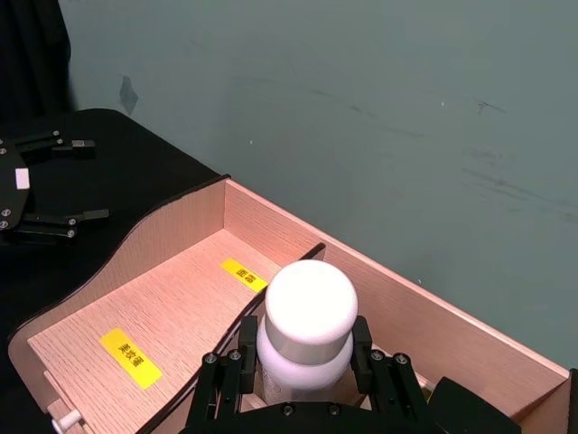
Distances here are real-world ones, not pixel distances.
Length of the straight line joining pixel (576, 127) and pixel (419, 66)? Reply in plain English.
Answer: Straight line: 135 millimeters.
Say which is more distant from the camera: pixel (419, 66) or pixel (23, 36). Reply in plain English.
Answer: I'd go with pixel (23, 36).
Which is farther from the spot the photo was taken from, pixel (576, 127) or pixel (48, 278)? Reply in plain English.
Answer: Pixel (48, 278), by depth.
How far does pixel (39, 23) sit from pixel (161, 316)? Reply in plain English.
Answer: It's about 775 millimeters.
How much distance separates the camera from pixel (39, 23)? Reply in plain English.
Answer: I'd estimate 715 millimeters.
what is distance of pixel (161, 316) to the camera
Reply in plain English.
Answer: The camera is 251 millimeters from pixel (161, 316).
